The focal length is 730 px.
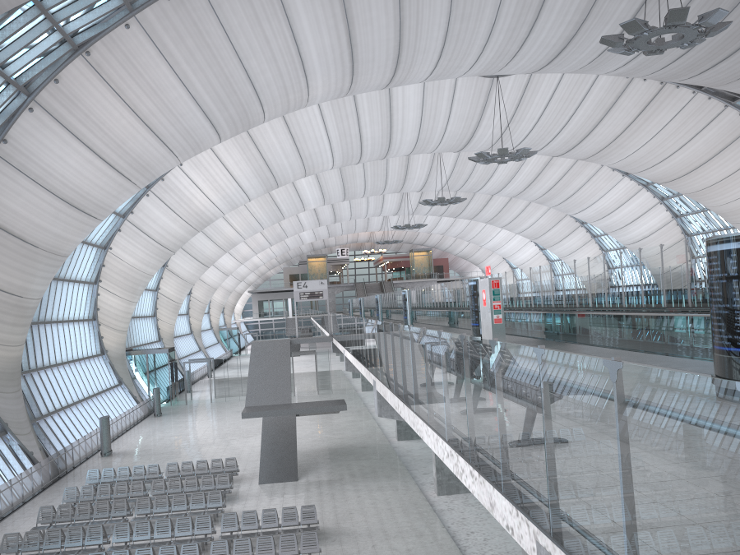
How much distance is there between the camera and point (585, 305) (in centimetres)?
1932

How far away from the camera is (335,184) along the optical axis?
2543 inches

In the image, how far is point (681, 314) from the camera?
11.5 m

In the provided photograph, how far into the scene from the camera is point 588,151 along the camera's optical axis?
2026 inches

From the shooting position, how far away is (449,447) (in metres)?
6.84

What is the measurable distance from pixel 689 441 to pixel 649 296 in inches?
557

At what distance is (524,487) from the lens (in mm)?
4424

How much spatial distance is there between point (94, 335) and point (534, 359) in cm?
4475

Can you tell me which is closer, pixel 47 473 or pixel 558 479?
pixel 558 479

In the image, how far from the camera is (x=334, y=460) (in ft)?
98.2

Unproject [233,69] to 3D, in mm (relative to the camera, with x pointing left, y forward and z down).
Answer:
(5092, 27381, -7740)

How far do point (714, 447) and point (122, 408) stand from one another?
46.3 meters

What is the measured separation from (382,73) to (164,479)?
18.8 m

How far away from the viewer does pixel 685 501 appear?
8.26ft

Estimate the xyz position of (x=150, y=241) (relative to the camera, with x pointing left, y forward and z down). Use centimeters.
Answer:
(1372, 4594, -226)

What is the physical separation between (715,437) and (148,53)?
25828 mm

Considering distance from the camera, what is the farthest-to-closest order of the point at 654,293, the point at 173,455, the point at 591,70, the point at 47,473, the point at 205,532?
the point at 591,70 > the point at 173,455 > the point at 47,473 > the point at 205,532 > the point at 654,293

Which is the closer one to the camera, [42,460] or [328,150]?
[42,460]

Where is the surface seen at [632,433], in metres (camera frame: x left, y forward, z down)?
(-1.06, 2.90, 0.63)

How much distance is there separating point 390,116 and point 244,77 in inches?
722

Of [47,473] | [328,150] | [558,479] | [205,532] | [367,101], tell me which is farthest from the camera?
[328,150]

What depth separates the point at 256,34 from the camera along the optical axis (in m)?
26.4
